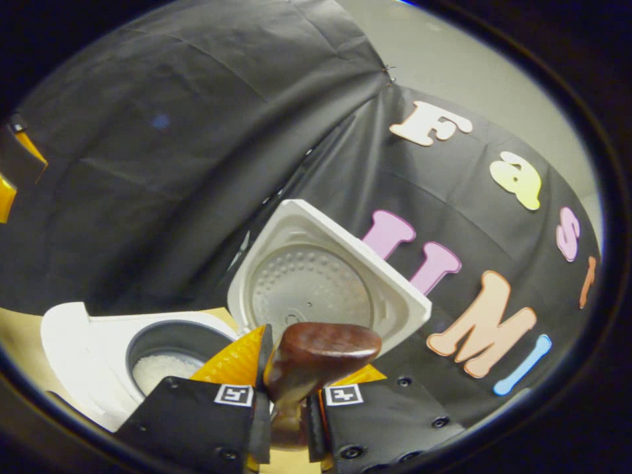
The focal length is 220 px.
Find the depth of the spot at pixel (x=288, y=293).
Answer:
8.5 in
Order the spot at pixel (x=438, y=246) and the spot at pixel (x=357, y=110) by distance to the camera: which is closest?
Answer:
the spot at pixel (x=438, y=246)
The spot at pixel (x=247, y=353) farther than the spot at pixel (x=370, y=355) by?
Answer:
1.5 in
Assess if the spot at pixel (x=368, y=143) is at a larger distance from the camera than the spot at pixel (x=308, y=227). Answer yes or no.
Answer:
yes
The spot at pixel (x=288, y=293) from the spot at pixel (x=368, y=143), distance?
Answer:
24.6 in
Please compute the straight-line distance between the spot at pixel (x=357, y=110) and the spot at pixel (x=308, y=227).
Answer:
27.3 in
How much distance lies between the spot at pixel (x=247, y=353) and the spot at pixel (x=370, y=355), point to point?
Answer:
2.8 in
